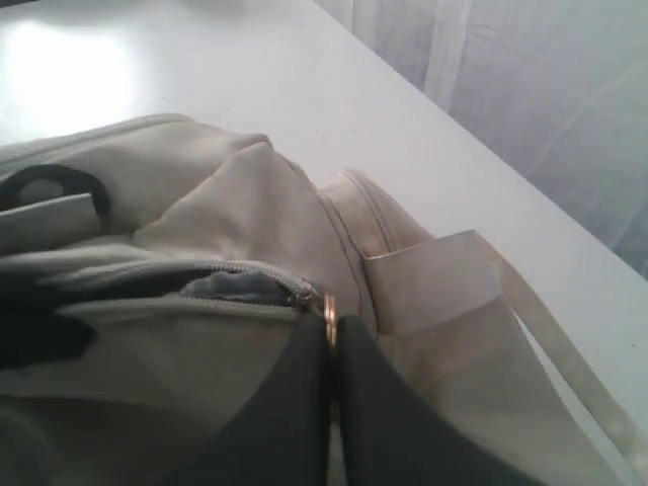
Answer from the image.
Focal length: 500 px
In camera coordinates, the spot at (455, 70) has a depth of 69 centimeters.
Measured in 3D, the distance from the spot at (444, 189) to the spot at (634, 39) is 21 centimeters.
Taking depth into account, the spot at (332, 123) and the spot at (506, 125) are 23 centimeters apart.
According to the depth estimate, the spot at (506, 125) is 64 centimeters from the camera.
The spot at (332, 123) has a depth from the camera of 59 centimeters.
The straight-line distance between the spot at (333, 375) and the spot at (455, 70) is 66 centimeters.
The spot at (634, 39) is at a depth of 45 centimeters.
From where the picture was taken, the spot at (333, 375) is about 10 centimeters away.
